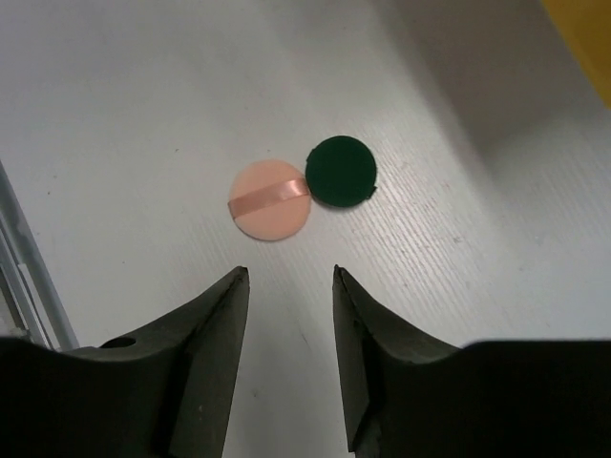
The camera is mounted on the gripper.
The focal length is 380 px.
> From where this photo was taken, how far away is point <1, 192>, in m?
0.30 m
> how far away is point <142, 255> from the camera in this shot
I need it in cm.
28 cm
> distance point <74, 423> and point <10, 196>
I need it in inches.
13 in
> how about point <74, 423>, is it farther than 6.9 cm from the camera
No
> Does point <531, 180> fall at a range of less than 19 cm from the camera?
No
